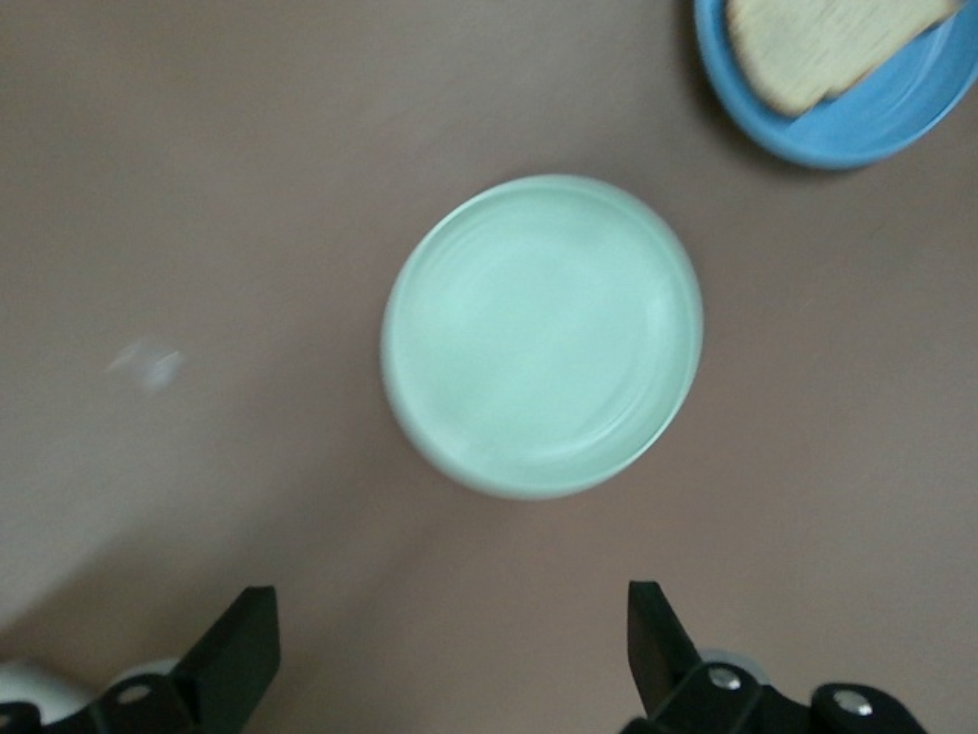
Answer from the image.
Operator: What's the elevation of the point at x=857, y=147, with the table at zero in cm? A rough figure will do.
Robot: 2
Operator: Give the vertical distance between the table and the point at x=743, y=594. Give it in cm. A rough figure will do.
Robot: 0
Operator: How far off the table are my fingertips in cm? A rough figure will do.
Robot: 24
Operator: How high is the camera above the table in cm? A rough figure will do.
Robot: 38
